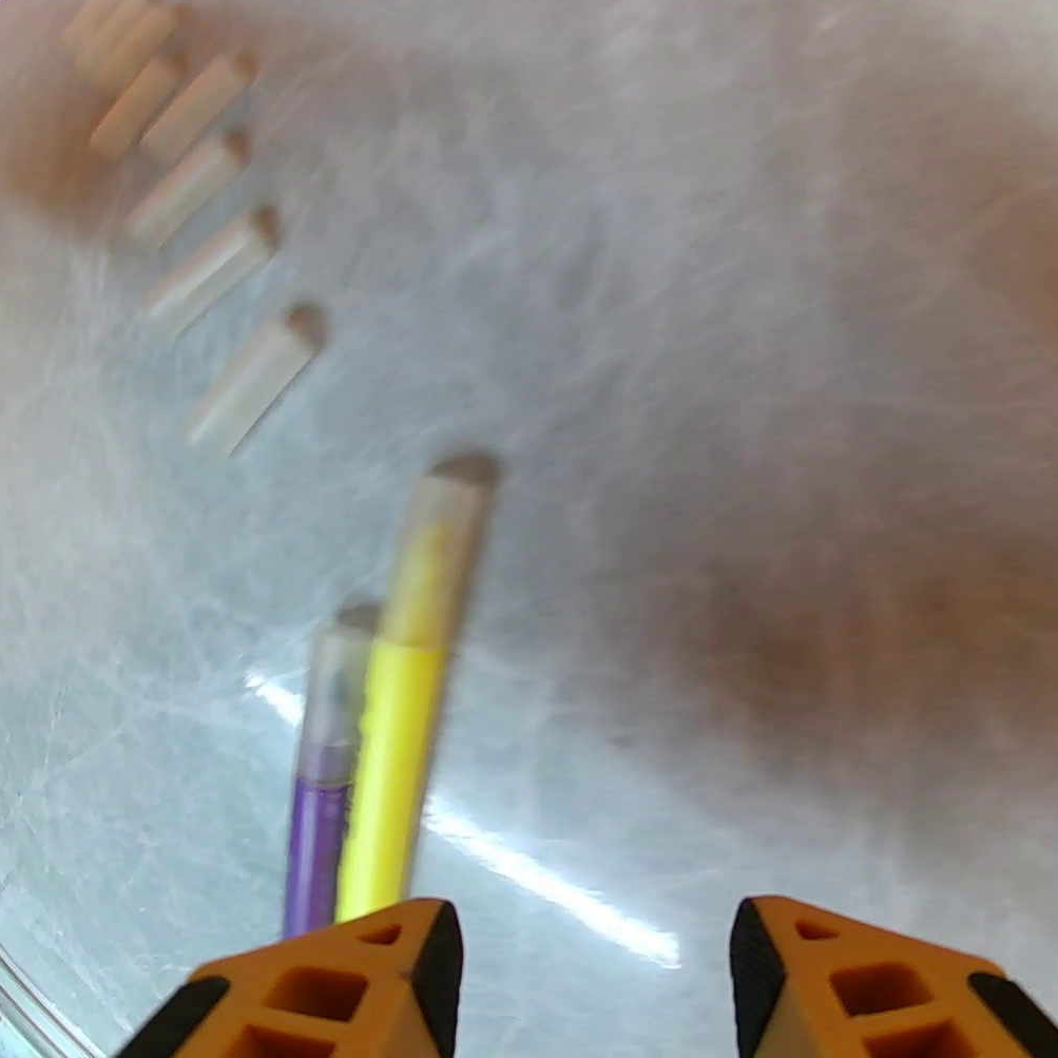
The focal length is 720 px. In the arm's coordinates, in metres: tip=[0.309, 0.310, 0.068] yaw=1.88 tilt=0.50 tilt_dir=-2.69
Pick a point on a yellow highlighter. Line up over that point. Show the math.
Yellow highlighter: pixel (447, 512)
Where the gripper would land: (612, 786)
Error right in the image ≈ -0.035 m
Error up in the image ≈ 0.062 m
Image right, in the arm's axes = (cos(yaw), sin(yaw)) = (cos(1.88), sin(1.88)) = (-0.304, 0.953)
Image up, in the arm's axes = (-sin(yaw), cos(yaw)) = (-0.953, -0.304)
Move = error right × image right + error up × image up = -0.035 × (-0.304, 0.953) + 0.062 × (-0.953, -0.304) = (-0.048, -0.052) m
New position = tip + move = (0.309, 0.310) + (-0.048, -0.052) = (0.261, 0.258) m
Distance to move = √((-0.048)² + (-0.052)²) = 0.071 m
Lined up already (within 0.02 m)? 0.071 ≥ 0.02, so no
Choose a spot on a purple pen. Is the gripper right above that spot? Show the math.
Purple pen: pixel (334, 692)
Where the gripper would land: (612, 786)
Error right in the image ≈ -0.063 m
Error up in the image ≈ 0.021 m
Image right, in the arm's axes = (cos(yaw), sin(yaw)) = (cos(1.88), sin(1.88)) = (-0.304, 0.953)
Image up, in the arm's axes = (-sin(yaw), cos(yaw)) = (-0.953, -0.304)
Move = error right × image right + error up × image up = -0.063 × (-0.304, 0.953) + 0.021 × (-0.953, -0.304) = (-0.001, -0.066) m
New position = tip + move = (0.309, 0.310) + (-0.001, -0.066) = (0.308, 0.244) m
Distance to move = √((-0.001)² + (-0.066)²) = 0.066 m
Lined up (within 0.02 m)? 0.066 ≥ 0.02, so no
